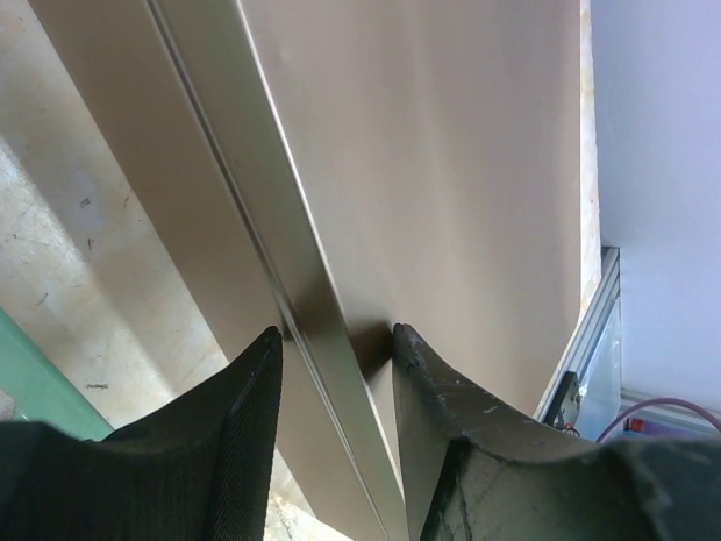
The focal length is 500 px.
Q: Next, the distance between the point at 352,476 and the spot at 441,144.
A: Roughly 11.7cm.
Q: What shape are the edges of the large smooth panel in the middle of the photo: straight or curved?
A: The panel's edges are straight.
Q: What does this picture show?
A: A close-up view shows two dark gripper fingers at a raised edge of a large, smooth, brownish-grey panelled object lying on a pale, stained surface.
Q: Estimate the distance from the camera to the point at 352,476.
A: Roughly 17.9cm.
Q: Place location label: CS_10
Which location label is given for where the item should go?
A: The item should go to the location labelled CS_10.
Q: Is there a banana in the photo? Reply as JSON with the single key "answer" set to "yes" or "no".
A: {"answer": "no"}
